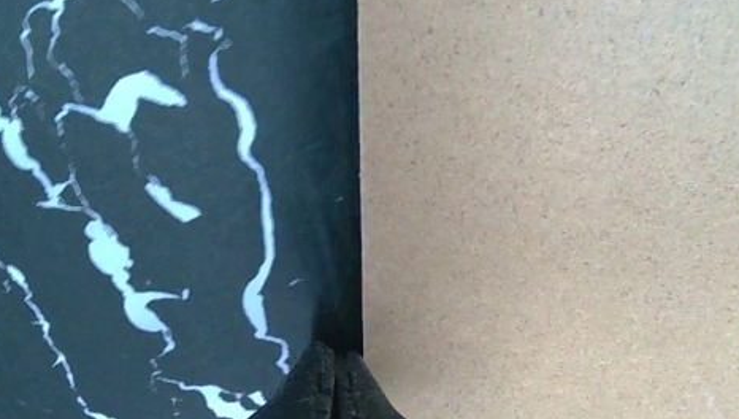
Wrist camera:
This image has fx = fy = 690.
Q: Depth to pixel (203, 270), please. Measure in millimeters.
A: About 137 mm.
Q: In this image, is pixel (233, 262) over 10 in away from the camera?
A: No.
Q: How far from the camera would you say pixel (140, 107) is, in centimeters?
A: About 12.1 cm.
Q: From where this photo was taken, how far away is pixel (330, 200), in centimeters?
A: About 12.7 cm.
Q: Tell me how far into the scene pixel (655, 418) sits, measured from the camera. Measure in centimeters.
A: About 14.6 cm.
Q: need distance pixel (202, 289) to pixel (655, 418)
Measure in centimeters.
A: About 10.1 cm.
